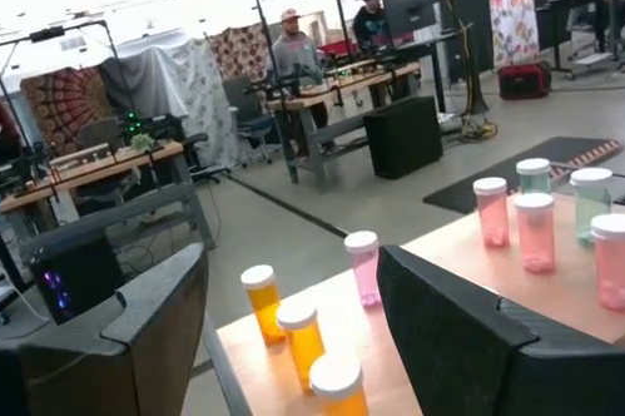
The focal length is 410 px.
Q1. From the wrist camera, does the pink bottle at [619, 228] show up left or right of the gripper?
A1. right

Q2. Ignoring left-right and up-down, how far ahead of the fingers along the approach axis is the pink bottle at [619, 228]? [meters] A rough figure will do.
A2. 0.13 m

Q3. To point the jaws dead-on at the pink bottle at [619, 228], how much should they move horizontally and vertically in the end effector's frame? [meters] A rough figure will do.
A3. right 0.21 m, down 0.05 m

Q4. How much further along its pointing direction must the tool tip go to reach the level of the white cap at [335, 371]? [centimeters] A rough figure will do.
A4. 6 cm

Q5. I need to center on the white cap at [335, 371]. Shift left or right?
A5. right

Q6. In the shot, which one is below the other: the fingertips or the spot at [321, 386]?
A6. the spot at [321, 386]

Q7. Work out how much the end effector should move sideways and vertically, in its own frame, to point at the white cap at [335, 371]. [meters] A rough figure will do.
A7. right 0.03 m, down 0.10 m

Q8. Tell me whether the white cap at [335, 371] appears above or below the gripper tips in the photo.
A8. below

